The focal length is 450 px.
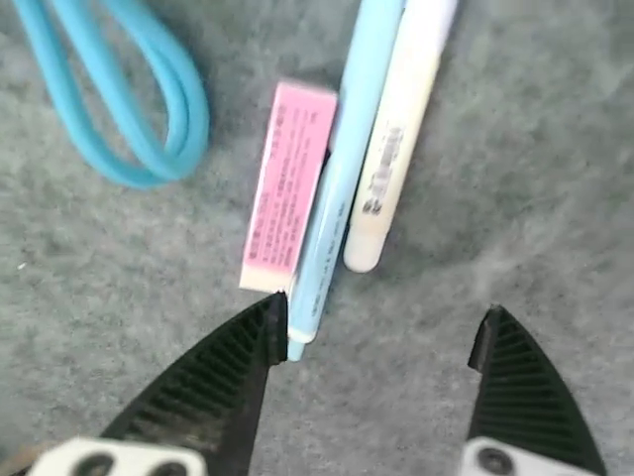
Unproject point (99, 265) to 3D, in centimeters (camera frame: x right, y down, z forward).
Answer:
(-7.5, 0.9, 14.8)

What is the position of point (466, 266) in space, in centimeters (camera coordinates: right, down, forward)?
(4.6, 0.9, 14.8)

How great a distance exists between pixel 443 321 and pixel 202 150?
9.8 cm

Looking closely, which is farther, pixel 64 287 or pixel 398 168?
pixel 64 287

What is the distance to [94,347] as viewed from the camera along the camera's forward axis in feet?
0.529

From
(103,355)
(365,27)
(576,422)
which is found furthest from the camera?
(103,355)

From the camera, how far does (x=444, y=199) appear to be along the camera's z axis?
0.454 feet

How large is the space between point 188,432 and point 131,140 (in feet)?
0.206

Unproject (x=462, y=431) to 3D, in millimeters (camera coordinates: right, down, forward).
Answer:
(54, 77, 179)

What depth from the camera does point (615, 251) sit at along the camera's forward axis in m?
0.147

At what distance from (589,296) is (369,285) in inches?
2.98

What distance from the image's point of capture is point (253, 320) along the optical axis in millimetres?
116

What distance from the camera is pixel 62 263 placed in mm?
148

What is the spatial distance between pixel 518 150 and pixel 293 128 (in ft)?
0.220

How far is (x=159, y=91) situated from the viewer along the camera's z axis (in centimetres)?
12.6

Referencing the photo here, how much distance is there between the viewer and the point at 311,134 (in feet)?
0.388

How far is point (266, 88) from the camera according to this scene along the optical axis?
0.414 ft

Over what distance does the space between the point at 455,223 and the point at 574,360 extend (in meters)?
0.074

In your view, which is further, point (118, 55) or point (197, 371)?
point (118, 55)

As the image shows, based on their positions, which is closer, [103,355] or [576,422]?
[576,422]

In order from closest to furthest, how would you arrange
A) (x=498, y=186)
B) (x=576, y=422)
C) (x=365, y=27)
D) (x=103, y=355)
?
(x=576, y=422), (x=365, y=27), (x=498, y=186), (x=103, y=355)

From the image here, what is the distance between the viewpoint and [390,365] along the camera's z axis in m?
0.164

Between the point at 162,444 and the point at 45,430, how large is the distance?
0.136 meters
